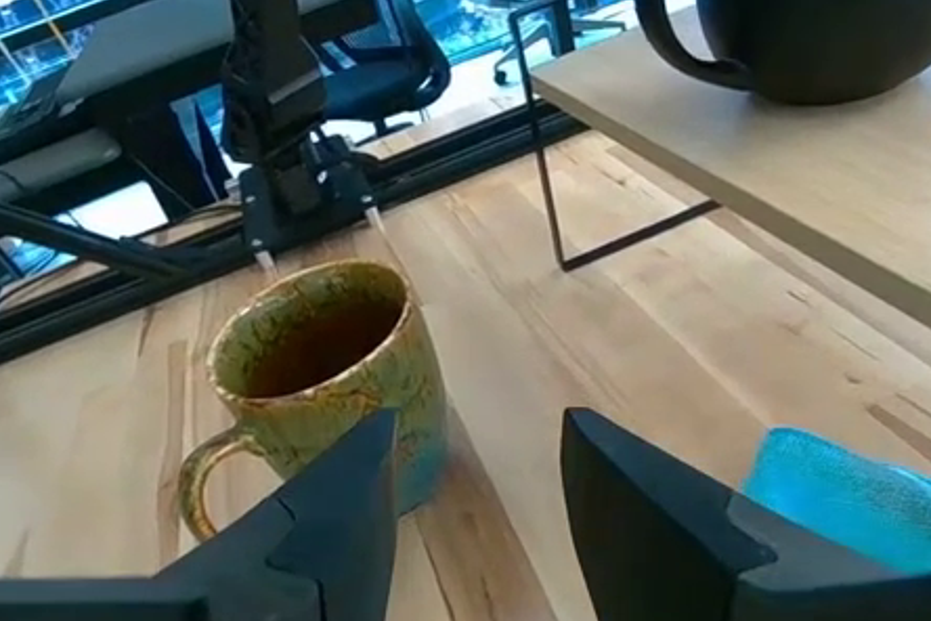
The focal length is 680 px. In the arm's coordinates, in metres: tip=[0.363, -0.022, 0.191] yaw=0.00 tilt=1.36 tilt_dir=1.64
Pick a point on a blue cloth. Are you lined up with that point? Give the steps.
Blue cloth: pixel (925, 525)
Spot straight below the gripper: below the picture
Gap right in the picture ≈ 0.132 m
Gap up in the picture ≈ 0.088 m
Picture right, in the arm's axes = (cos(yaw), sin(yaw)) = (cos(0.00), sin(0.00)) = (1.000, 0.000)
Picture up, in the arm's axes = (-sin(yaw), cos(yaw)) = (0.000, 1.000)
Move = gap right * picture right + gap up * picture up = 0.132 * (1.000, 0.000) + 0.088 * (0.000, 1.000) = (0.132, 0.088) m
Goal = tip + move = (0.363, -0.022) + (0.132, 0.088) = (0.495, 0.066) m
Length of the move = sqrt(0.132^2 + 0.088^2) = 0.159 m
Lined up (within 0.02 m)? 0.159 >= 0.02, so no
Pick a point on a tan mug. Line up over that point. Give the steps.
Tan mug: pixel (319, 359)
Spot straight below the gripper: below the picture
Gap right in the picture ≈ -0.107 m
Gap up in the picture ≈ 0.214 m
Picture right, in the arm's axes = (cos(yaw), sin(yaw)) = (cos(0.00), sin(0.00)) = (1.000, 0.000)
Picture up, in the arm's axes = (-sin(yaw), cos(yaw)) = (0.000, 1.000)
Move = gap right * picture right + gap up * picture up = -0.107 * (1.000, 0.000) + 0.214 * (0.000, 1.000) = (-0.107, 0.214) m
Goal = tip + move = (0.363, -0.022) + (-0.107, 0.214) = (0.256, 0.192) m
Length of the move = sqrt((-0.107)^2 + 0.214^2) = 0.239 m
Lined up already (within 0.02 m)? 0.239 >= 0.02, so no
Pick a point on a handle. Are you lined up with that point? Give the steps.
Handle: pixel (726, 74)
Spot straight below the gripper: below the picture
Gap right in the picture ≈ 0.109 m
Gap up in the picture ≈ 0.206 m
Picture right, in the arm's axes = (cos(yaw), sin(yaw)) = (cos(0.00), sin(0.00)) = (1.000, 0.000)
Picture up, in the arm's axes = (-sin(yaw), cos(yaw)) = (0.000, 1.000)
Move = gap right * picture right + gap up * picture up = 0.109 * (1.000, 0.000) + 0.206 * (0.000, 1.000) = (0.109, 0.206) m
Goal = tip + move = (0.363, -0.022) + (0.109, 0.206) = (0.472, 0.184) m
Length of the move = sqrt(0.109^2 + 0.206^2) = 0.233 m
Lined up (within 0.02 m)? 0.233 >= 0.02, so no
